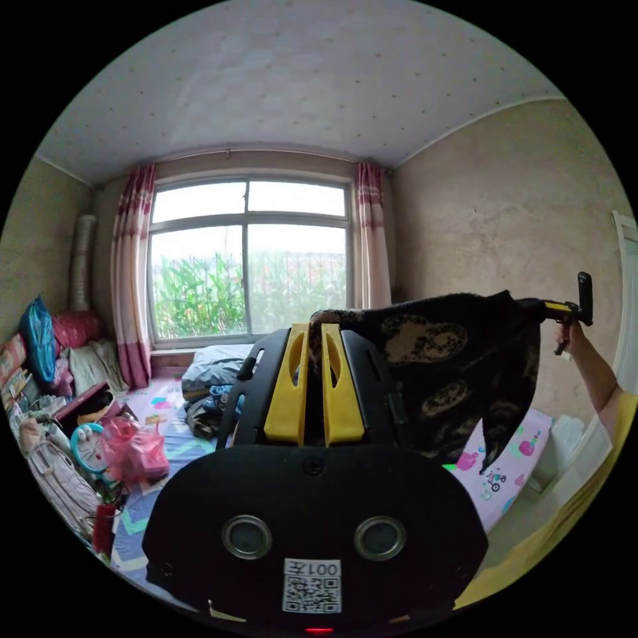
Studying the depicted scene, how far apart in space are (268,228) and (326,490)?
2.548 metres

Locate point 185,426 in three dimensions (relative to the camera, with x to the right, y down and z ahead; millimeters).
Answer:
(-967, 729, 978)

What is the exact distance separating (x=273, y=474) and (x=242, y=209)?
261.8cm

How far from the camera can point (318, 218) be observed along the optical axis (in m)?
2.298

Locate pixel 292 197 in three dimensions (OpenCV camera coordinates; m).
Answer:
(-0.397, -1.680, 2.128)

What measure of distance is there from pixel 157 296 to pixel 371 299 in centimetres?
276.2

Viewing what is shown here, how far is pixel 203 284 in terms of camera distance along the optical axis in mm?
1991

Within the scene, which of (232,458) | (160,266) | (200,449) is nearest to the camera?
(232,458)

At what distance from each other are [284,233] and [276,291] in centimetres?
76.5

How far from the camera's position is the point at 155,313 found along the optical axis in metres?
1.808

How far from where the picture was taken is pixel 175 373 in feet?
5.809

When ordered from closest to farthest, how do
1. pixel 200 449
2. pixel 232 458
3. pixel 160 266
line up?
1. pixel 232 458
2. pixel 200 449
3. pixel 160 266

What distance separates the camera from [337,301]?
2.571 m

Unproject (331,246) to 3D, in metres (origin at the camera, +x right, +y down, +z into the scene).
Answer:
(0.129, -1.061, 2.450)

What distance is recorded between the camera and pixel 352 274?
2.548 meters

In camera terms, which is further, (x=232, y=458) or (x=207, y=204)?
(x=207, y=204)

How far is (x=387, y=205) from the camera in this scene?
2361mm

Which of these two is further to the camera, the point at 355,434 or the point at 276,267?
the point at 276,267

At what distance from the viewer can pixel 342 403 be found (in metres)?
0.073

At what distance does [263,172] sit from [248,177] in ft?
0.681

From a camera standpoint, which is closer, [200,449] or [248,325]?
[200,449]

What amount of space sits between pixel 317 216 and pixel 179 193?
1.921 meters

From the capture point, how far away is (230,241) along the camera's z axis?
6.632ft
